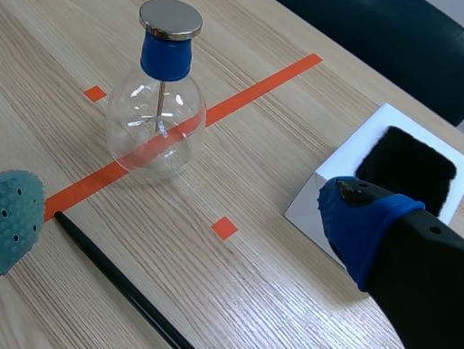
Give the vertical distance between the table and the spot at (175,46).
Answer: Its height is 142 mm.
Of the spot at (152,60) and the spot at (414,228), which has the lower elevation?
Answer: It's the spot at (152,60).
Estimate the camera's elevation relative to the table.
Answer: The camera is at 304 mm.
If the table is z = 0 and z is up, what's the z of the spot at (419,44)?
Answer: It's 34 mm up.
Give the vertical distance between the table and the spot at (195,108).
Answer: It's 84 mm up.
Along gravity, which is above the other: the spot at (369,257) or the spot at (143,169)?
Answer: It's the spot at (369,257).
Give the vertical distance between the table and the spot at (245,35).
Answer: Its height is 0 mm.
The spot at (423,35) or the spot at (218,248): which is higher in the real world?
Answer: It's the spot at (423,35).
